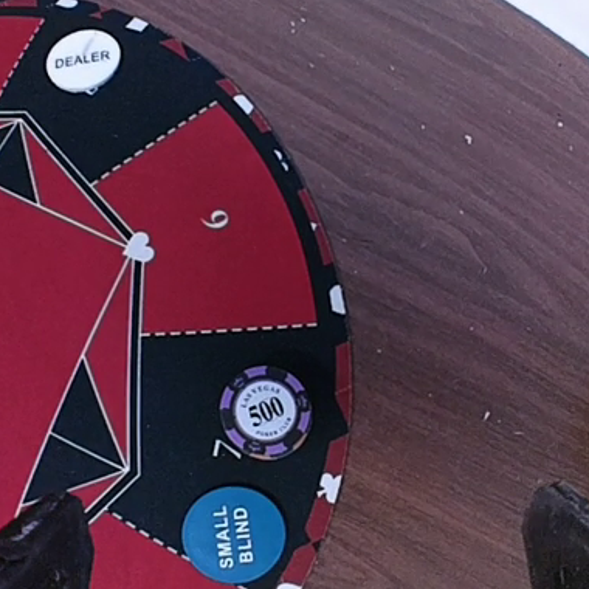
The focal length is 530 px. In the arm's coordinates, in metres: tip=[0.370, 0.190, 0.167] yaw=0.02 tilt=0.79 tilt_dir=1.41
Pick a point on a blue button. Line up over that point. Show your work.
Blue button: pixel (233, 527)
Spot straight below the gripper: (249, 475)
Error right in the picture ≈ -0.009 m
Error up in the picture ≈ -0.026 m
Picture right, in the arm's axes = (cos(yaw), sin(yaw)) = (cos(0.02), sin(0.02)) = (1.000, 0.020)
Picture up, in the arm's axes = (-sin(yaw), cos(yaw)) = (-0.020, 1.000)
Move = error right × picture right + error up × picture up = -0.009 × (1.000, 0.020) + (-0.026) × (-0.020, 1.000) = (-0.008, -0.026) m
Target = tip + move = (0.370, 0.190) + (-0.008, -0.026) = (0.362, 0.164) m
Length of the move = √((-0.008)² + (-0.026)²) = 0.027 m
Lined up before moving (within 0.02 m)? 0.027 ≥ 0.02, so no
